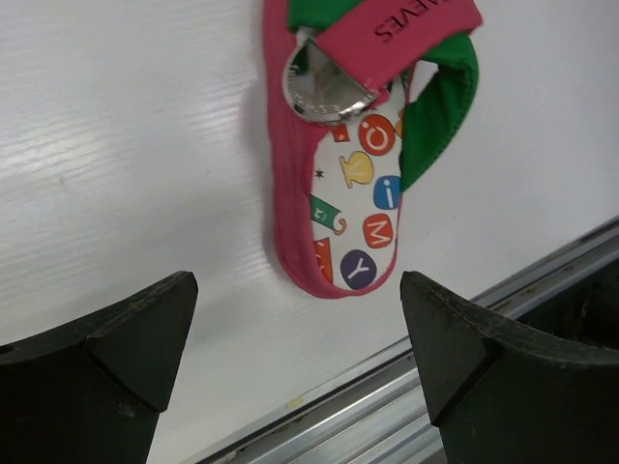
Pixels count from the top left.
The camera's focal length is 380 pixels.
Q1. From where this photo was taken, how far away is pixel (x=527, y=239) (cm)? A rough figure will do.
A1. Somewhere near 36cm.

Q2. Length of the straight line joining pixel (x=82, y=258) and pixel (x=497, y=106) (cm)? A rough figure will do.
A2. Best guess: 33cm.

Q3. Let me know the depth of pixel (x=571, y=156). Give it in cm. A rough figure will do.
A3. The depth is 37cm.

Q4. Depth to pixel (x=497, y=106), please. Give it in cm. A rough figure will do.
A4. I'd say 32cm.

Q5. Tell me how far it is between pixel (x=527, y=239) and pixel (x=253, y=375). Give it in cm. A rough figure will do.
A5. The distance is about 28cm.

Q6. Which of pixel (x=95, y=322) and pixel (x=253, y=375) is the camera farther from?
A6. Pixel (x=253, y=375), by depth.

